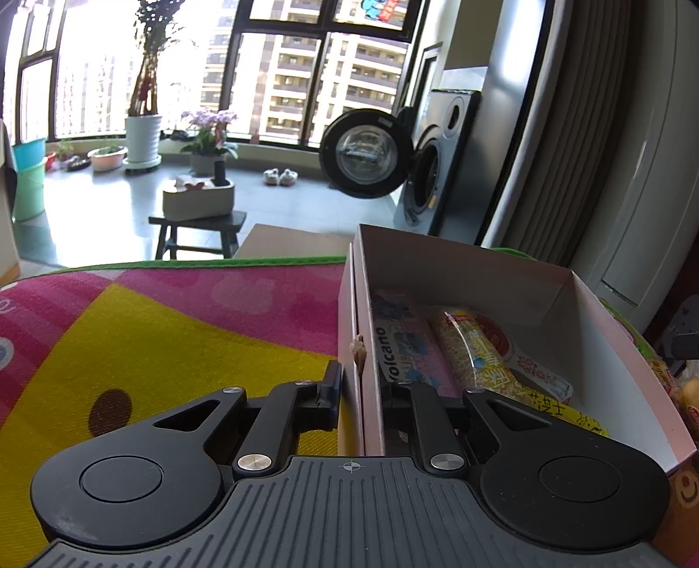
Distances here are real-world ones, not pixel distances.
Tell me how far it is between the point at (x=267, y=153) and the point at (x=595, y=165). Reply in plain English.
Straight-line distance, the point at (x=267, y=153) to the point at (x=595, y=165): 2193 mm.
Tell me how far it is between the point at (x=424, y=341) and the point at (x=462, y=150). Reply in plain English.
Straight-line distance, the point at (x=424, y=341) to the point at (x=462, y=150): 1121 mm.
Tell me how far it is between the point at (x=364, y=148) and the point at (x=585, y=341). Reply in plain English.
Straight-line distance, the point at (x=364, y=148) to the point at (x=585, y=341): 1635 mm.
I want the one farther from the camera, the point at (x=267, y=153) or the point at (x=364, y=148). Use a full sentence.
Depth comparison of the point at (x=267, y=153) and the point at (x=364, y=148): the farther is the point at (x=267, y=153).
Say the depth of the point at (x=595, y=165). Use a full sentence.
Relative to the camera, the point at (x=595, y=165) sits at a depth of 683 mm.
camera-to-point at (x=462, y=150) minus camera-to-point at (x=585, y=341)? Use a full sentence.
In this image, the point at (x=462, y=150) is behind the point at (x=585, y=341) by roughly 893 mm.
